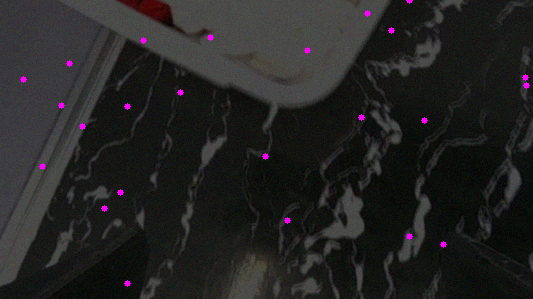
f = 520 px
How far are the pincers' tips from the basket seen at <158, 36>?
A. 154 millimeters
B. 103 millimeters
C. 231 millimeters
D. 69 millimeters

C. 231 millimeters

